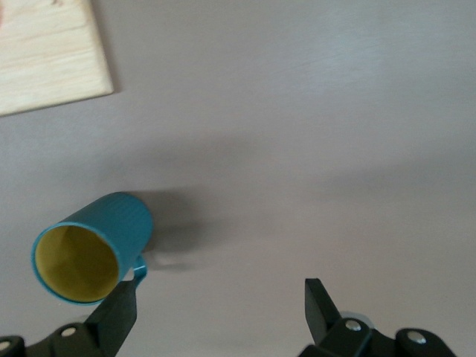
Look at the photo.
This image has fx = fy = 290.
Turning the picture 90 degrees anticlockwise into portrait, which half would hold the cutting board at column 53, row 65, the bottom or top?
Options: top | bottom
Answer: bottom
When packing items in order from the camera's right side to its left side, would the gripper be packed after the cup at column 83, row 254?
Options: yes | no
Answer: no
